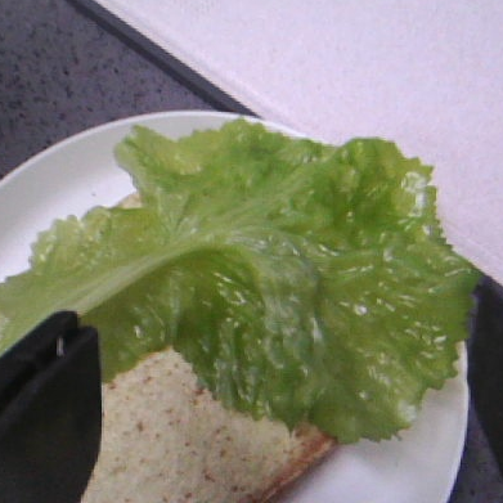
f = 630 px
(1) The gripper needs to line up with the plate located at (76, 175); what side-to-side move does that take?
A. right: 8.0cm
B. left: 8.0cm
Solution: B
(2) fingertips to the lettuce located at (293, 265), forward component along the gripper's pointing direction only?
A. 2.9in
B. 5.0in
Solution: A
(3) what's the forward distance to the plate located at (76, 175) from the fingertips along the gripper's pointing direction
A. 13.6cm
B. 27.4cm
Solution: A
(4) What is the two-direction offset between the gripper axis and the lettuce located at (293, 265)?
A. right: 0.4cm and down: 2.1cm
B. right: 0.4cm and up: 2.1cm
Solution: A
